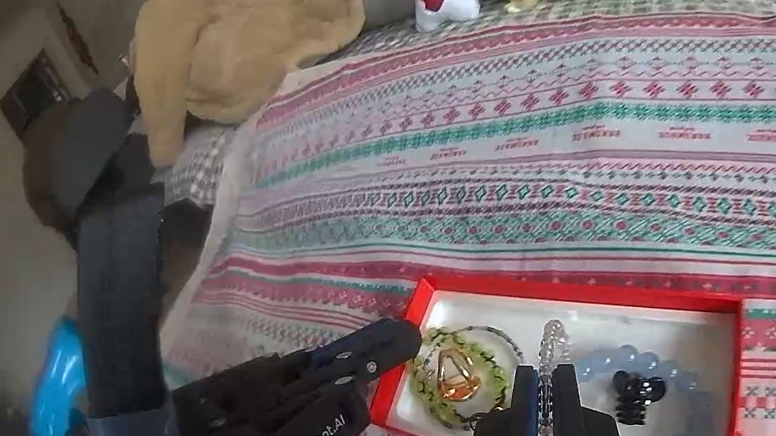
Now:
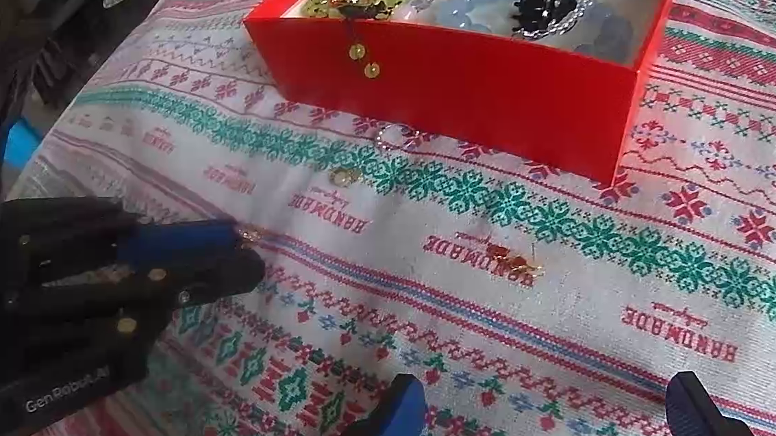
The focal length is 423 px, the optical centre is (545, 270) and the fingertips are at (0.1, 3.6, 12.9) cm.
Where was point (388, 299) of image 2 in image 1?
out of view
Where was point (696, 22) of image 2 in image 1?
[759, 294]
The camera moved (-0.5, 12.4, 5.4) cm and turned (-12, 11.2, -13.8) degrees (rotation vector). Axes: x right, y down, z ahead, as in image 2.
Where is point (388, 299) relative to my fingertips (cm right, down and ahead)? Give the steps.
Match in image 1: out of view, so can't triangulate
Depth by eye: about 13.8 cm
Right of the camera: about -5.4 cm
Down from the camera: about 1.0 cm
From the fingertips = (right, down, depth) - fingertips = (-5.4, 1.0, 13.8) - (0.1, 3.6, 12.9) = (-5.5, -2.6, 0.9) cm
Would the fingertips close on that exact spot? no
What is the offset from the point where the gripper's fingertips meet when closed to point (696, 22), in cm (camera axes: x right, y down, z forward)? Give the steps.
Match in image 1: (759, 294)
Lens distortion: too large to triangulate
Depth by eye: about 19.1 cm
Right of the camera: about 8.2 cm
Down from the camera: about -13.5 cm
From the fingertips = (right, down, depth) - fingertips = (8.2, -13.5, 19.1) - (0.1, 3.6, 12.9) = (8.1, -17.1, 6.2) cm
Would the fingertips close on that exact spot? no
